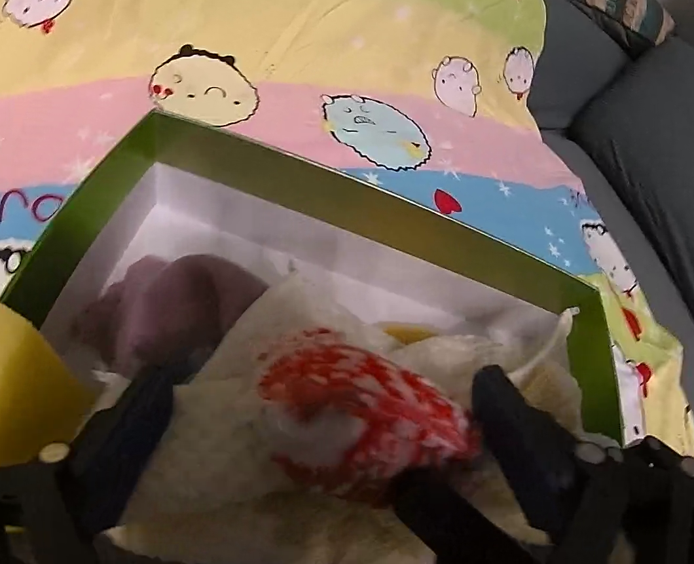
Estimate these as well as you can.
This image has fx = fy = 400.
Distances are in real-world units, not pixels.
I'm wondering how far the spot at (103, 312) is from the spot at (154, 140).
Looks like 89 mm.
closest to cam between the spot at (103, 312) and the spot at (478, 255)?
The spot at (103, 312) is the nearer one.
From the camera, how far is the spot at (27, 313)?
Depth: 114 mm.
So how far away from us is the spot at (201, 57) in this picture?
That's 302 mm.
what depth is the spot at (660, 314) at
Somewhere near 432 mm.
